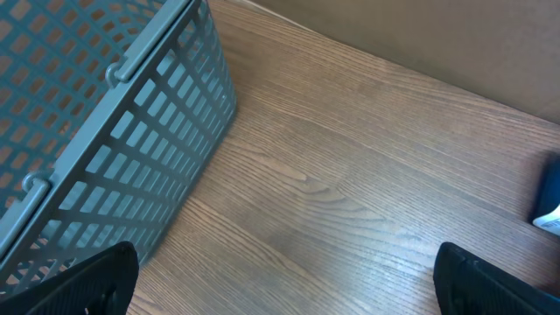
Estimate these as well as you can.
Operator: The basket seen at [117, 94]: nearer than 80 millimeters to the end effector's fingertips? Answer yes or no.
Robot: no
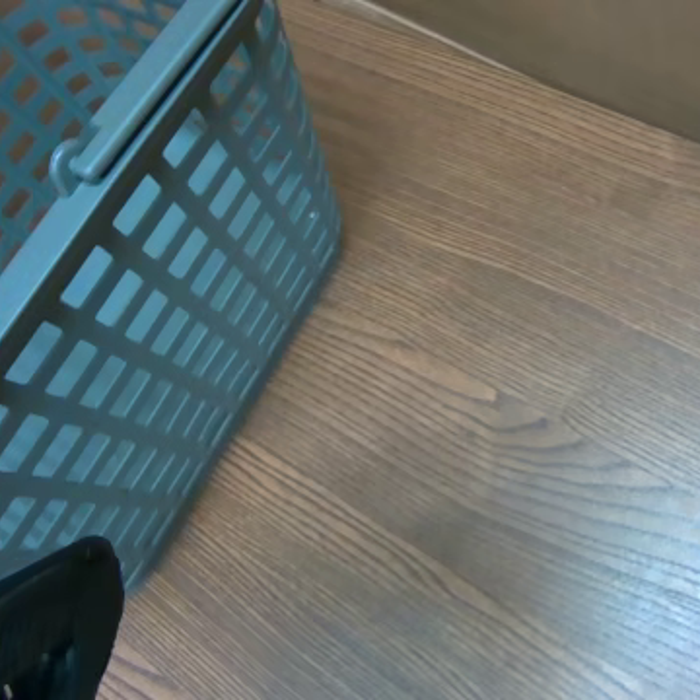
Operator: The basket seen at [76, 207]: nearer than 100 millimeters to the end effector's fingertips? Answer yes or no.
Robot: no
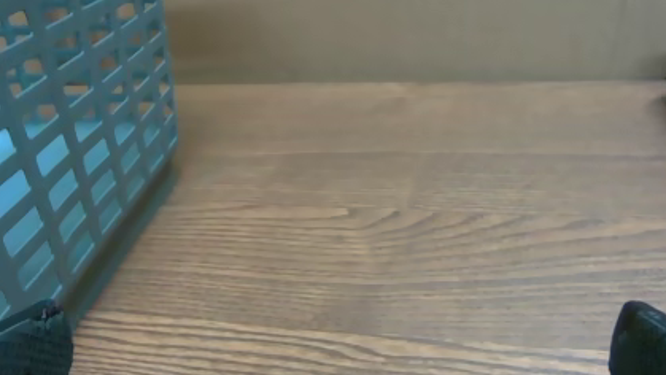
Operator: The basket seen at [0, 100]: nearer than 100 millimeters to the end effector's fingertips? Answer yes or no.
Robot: no
